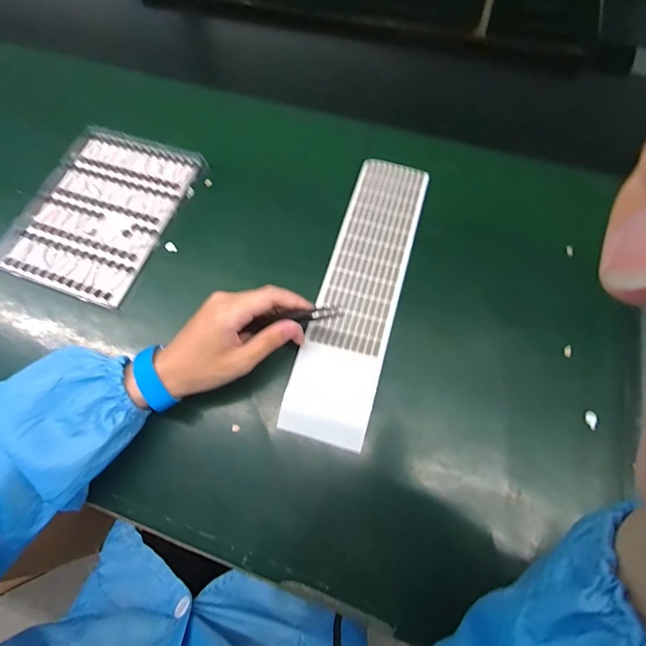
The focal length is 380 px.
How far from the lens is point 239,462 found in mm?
345

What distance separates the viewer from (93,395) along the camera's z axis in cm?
30.9

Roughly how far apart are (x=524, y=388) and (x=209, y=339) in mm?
282

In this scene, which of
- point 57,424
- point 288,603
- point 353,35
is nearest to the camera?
point 57,424

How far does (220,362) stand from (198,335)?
0.03m

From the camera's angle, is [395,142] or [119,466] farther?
[395,142]

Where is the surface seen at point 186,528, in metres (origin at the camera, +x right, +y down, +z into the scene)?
(-0.116, 0.176, 0.322)

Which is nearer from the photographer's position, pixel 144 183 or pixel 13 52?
pixel 144 183

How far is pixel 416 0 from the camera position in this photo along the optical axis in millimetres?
542

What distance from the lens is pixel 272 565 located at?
0.31 meters

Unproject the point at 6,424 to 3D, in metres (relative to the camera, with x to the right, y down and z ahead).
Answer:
(-0.242, 0.078, 0.289)

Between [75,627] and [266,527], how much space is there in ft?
0.75

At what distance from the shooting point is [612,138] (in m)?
0.42

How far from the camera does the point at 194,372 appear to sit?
0.32 meters

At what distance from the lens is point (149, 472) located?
346 millimetres

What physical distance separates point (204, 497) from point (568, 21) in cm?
71.5

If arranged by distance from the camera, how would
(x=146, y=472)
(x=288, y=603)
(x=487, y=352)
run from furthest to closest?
(x=288, y=603), (x=487, y=352), (x=146, y=472)

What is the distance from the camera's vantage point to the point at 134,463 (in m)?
0.35

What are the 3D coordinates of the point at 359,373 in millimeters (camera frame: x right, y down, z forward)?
(35, 48, 358)

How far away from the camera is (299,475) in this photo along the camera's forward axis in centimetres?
33.8

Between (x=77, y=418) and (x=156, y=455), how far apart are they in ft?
0.27

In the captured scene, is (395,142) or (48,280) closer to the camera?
(48,280)

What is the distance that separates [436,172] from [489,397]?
0.927 feet
